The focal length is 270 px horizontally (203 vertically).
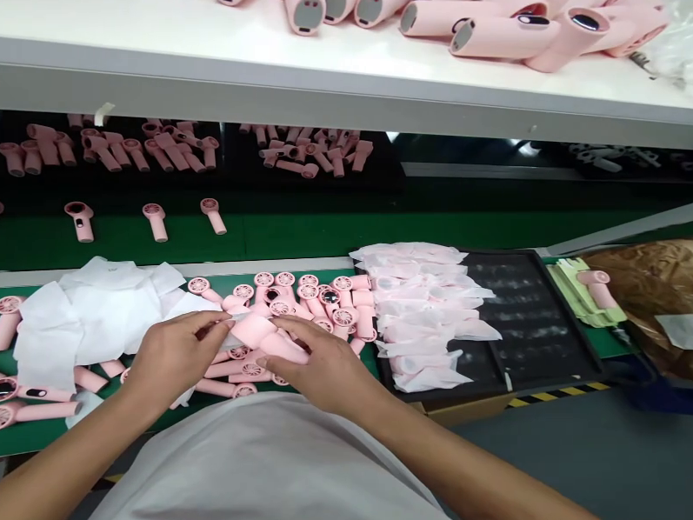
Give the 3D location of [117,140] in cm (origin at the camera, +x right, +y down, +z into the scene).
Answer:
(-56.5, -39.4, 55.1)

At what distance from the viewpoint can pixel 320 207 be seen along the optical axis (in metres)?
0.740

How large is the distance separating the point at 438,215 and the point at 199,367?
0.807m

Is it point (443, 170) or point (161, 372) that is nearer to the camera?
point (161, 372)

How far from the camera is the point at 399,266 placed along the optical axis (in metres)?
0.695

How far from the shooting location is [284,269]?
0.616 meters

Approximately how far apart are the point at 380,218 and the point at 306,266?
293mm

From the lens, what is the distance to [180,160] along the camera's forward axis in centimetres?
61.0

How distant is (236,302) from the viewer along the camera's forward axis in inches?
19.72

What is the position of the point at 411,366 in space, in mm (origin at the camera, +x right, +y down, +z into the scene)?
(121, 282, 607)

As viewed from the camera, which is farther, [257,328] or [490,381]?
[490,381]

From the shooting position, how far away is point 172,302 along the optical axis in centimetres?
44.7

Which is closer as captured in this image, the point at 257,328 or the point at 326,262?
the point at 257,328

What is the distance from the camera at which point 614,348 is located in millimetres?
935

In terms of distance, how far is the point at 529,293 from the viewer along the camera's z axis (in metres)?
0.896

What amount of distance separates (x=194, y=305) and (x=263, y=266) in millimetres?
195

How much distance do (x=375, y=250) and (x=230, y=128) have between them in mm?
642

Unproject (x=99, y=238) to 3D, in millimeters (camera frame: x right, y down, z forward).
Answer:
(-545, -61, 500)

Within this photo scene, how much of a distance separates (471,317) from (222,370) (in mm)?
576

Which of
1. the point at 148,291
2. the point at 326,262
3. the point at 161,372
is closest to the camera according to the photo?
the point at 161,372

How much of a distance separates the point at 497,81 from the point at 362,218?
52.9cm

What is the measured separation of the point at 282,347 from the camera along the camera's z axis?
0.300 metres

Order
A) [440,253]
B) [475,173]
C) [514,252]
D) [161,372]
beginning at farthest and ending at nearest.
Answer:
1. [475,173]
2. [514,252]
3. [440,253]
4. [161,372]
